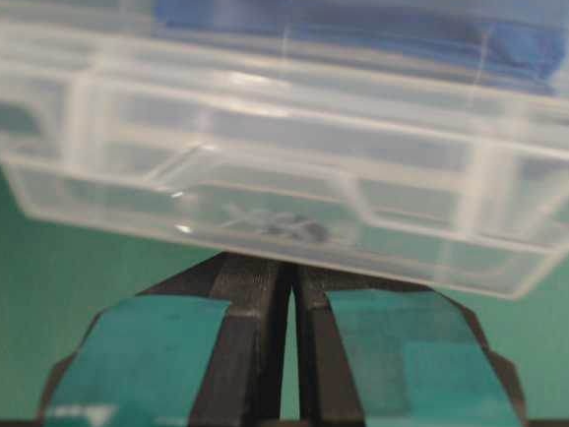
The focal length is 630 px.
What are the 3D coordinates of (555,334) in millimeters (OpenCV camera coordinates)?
(111, 49, 257)

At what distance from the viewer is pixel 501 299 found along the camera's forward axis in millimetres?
259

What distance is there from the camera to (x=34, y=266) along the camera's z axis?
0.931ft

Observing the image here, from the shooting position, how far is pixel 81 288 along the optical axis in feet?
0.926

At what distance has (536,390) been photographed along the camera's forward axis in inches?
10.36

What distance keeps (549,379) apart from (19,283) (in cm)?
23.7

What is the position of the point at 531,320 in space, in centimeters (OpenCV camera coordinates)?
(10.1, 4.4, 25.7)

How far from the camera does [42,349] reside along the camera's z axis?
292 mm

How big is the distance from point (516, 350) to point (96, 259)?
184 millimetres

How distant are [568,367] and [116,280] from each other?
196mm

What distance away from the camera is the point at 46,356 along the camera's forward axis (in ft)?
0.959

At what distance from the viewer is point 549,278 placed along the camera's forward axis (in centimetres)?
25.4

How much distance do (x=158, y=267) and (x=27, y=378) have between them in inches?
3.50

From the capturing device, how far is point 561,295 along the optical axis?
0.253 metres

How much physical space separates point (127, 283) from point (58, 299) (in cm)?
3.5

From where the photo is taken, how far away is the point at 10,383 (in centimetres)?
29.8

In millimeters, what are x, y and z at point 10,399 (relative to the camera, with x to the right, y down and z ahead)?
(-132, 90, 300)
